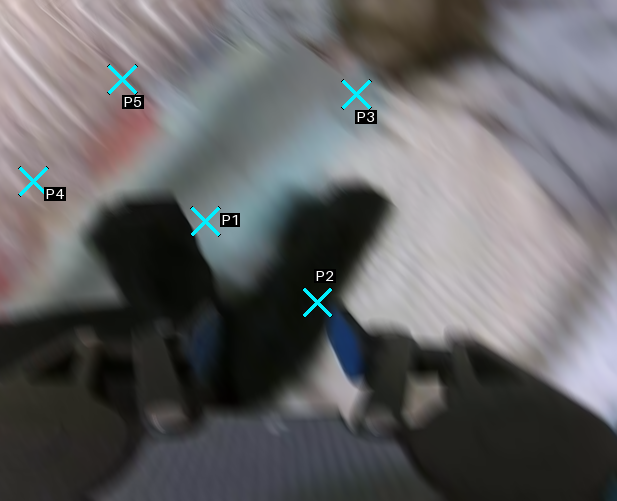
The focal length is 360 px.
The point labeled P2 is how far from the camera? Approximately 9.6 inches
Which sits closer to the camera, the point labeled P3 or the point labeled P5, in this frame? The point labeled P3
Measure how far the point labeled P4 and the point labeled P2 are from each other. Approximately 47.8 inches
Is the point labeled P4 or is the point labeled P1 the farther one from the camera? The point labeled P4
